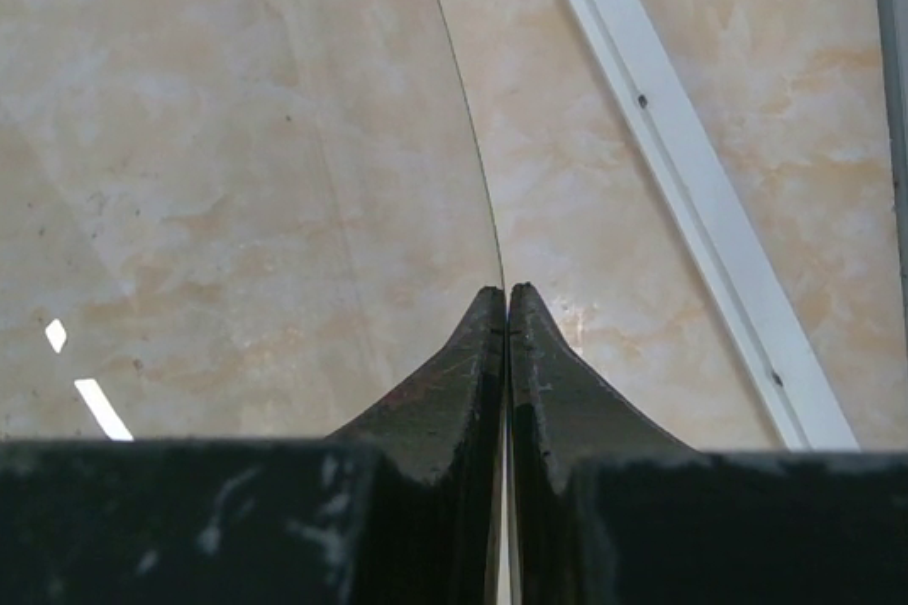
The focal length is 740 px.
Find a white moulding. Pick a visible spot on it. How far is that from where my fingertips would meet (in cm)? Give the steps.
Where the fingertips would meet: pixel (509, 304), depth ≈ 14.9 cm
White moulding: pixel (625, 44), depth ≈ 28.8 cm
Ahead = object depth - fingertip depth = 28.8 - 14.9 = 13.9 cm
Right of the fingertips ≈ 4.2 cm
Down from the fingertips ≈ -8.3 cm
Straight-line distance = √(ahead² + right² + down²) = √(13.9² + 4.2² + (-8.3)²) = 16.7 cm
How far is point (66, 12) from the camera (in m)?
0.29
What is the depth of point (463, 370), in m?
0.10
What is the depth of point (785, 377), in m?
0.28
